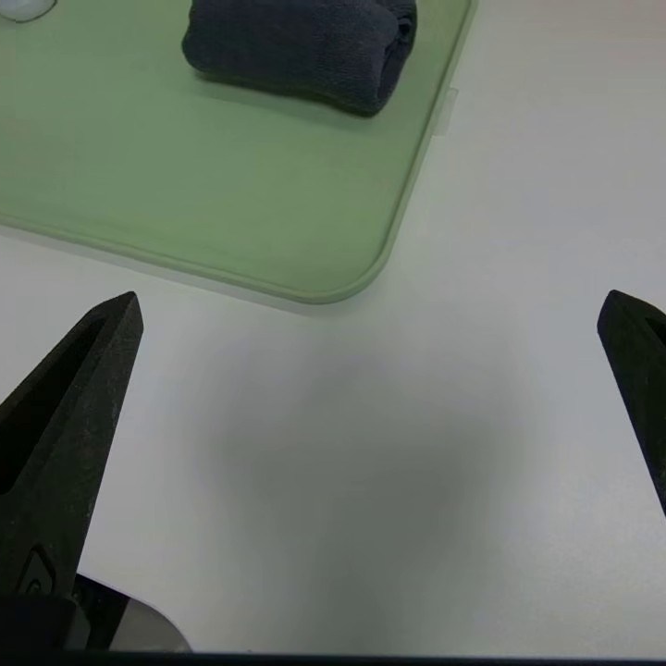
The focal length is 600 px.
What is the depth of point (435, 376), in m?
0.260
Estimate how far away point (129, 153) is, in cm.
33.4
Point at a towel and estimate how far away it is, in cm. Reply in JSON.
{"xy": [314, 47], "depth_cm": 28.6}
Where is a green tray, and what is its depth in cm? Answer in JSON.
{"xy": [46, 126], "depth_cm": 35.4}
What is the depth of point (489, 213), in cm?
28.4
